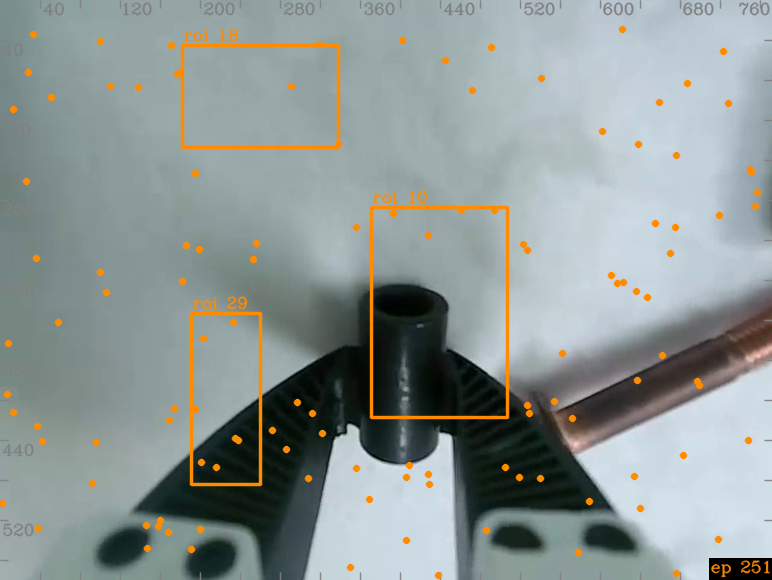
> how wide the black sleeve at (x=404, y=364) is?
0.017m
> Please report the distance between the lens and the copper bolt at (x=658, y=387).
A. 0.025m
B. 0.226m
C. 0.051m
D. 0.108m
D
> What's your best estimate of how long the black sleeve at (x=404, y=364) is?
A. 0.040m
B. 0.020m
A
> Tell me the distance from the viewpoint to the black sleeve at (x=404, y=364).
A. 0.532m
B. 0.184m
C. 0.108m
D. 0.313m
C
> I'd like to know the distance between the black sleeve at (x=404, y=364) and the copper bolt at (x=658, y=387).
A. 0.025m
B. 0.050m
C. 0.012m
B
